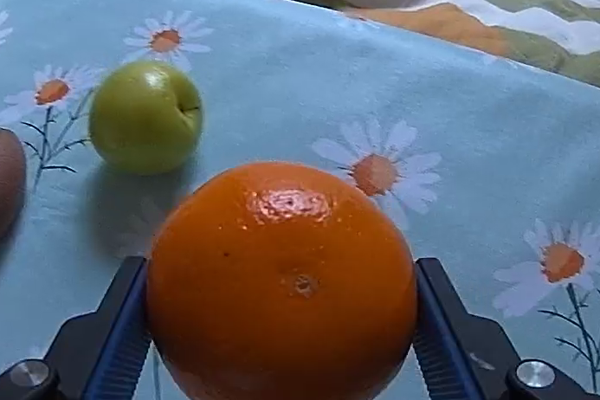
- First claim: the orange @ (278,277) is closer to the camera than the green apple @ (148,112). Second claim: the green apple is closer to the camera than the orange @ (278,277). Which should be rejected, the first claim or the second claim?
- the second claim
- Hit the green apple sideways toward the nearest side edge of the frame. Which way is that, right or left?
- left
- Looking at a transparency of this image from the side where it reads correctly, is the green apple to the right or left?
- left
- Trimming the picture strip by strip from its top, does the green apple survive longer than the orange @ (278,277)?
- no
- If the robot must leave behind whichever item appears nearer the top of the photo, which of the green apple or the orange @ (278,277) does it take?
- the orange
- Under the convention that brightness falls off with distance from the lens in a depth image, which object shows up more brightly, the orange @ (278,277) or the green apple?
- the orange
